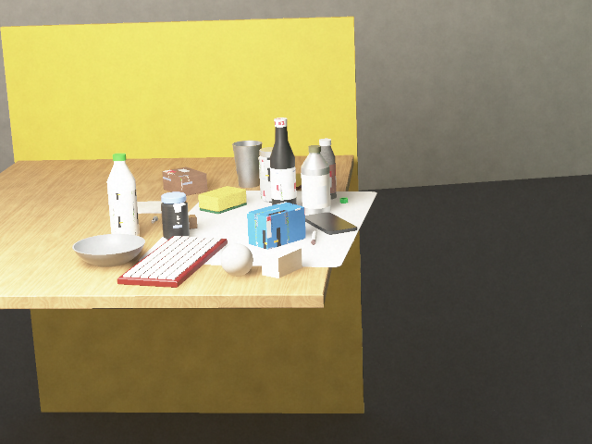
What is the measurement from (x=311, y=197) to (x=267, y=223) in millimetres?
289

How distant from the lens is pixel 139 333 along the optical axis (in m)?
3.666

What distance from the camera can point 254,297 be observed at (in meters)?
2.288

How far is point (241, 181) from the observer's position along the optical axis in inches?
122.50

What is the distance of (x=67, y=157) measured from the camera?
11.586 ft

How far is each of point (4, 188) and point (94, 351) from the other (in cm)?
71.5

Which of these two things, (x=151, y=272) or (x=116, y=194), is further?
(x=116, y=194)

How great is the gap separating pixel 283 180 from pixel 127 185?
0.389m

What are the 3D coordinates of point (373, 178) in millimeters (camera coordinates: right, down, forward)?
(417, -232, 6362)

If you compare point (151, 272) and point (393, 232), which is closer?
point (151, 272)

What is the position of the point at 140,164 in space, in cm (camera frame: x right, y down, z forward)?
(-45.5, -16.9, 343.7)

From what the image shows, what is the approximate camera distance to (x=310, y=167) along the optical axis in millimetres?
2797

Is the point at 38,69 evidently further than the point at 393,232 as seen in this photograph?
No

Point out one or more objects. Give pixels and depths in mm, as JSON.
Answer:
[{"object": "bottle", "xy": [282, 166], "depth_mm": 2791}, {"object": "box", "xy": [276, 225], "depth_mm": 2567}]

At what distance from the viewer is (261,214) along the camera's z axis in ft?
8.427

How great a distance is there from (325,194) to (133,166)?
81.3cm

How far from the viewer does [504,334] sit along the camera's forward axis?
4.265 metres

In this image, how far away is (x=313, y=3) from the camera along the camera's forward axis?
6070 mm
